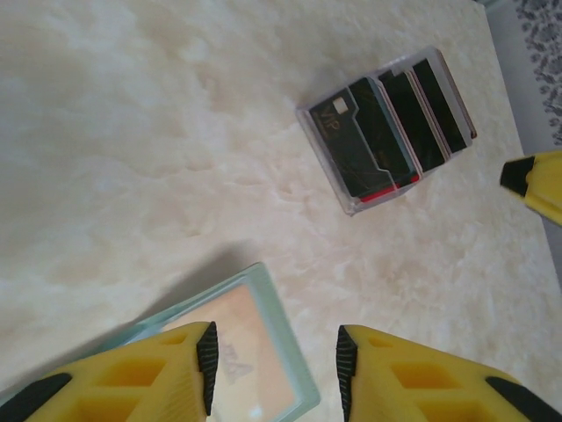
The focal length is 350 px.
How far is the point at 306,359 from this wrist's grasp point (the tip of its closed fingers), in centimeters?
17.8

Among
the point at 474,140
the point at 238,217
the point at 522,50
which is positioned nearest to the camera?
the point at 238,217

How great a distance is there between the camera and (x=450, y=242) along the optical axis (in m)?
0.400

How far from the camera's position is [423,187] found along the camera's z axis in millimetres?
391

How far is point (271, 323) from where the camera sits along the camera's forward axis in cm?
23.3

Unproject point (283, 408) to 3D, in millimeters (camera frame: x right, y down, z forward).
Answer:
(5, 133, 234)

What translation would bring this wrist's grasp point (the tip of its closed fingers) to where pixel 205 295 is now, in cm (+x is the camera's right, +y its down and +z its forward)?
(-4.4, 1.6, 12.0)

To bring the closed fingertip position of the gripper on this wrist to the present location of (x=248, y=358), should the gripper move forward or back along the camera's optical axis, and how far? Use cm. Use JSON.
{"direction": "forward", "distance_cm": 12.4}

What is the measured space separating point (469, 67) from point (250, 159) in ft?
1.526

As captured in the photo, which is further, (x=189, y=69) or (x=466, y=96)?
(x=466, y=96)

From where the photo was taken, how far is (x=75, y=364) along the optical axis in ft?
0.220

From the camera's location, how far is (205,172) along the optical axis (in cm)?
23.8

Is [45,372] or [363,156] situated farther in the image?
[363,156]

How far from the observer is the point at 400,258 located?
342mm

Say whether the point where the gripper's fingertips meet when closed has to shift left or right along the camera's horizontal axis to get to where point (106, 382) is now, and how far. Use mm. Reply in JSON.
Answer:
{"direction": "left", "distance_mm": 32}

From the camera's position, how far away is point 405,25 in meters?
0.444

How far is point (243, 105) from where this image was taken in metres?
0.269

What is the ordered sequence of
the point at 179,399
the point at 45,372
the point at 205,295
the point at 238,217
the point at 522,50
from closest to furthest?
the point at 179,399 → the point at 45,372 → the point at 205,295 → the point at 238,217 → the point at 522,50

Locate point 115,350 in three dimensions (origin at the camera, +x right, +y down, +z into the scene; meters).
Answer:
(-0.034, 0.029, 0.072)

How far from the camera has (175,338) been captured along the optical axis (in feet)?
0.260

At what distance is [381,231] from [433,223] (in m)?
0.094

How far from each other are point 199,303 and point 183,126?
118mm

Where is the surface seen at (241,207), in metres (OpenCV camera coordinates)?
(-0.024, -0.005, 0.249)

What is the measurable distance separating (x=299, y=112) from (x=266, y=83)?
0.124ft

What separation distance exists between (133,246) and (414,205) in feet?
0.956

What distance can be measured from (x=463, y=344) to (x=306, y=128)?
0.952 ft
